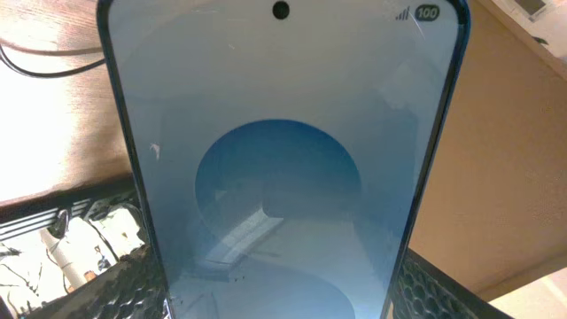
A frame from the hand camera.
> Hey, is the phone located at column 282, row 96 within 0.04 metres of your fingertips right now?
no
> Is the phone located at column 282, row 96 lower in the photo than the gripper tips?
no
